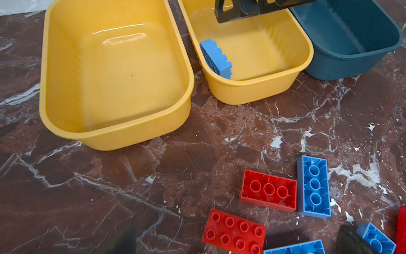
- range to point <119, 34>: 37.9 centimeters
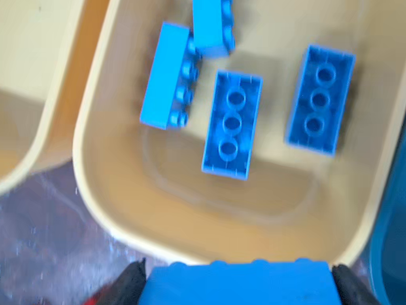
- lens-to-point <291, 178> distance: 19.6 centimeters
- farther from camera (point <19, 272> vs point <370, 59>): point <19, 272>
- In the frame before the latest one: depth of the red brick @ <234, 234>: 21.5 centimeters
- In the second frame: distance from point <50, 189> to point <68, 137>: 7.4 centimeters
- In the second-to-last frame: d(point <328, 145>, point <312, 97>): 8.0 centimeters
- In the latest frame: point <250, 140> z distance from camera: 18.1 centimeters
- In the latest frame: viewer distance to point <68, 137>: 18.5 centimeters
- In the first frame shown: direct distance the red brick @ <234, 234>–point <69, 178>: 20.7 centimeters
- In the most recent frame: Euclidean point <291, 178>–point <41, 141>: 16.0 centimeters
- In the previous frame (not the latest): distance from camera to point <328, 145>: 27.0 centimeters
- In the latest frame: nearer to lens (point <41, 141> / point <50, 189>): point <41, 141>
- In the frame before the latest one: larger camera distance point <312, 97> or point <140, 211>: point <312, 97>
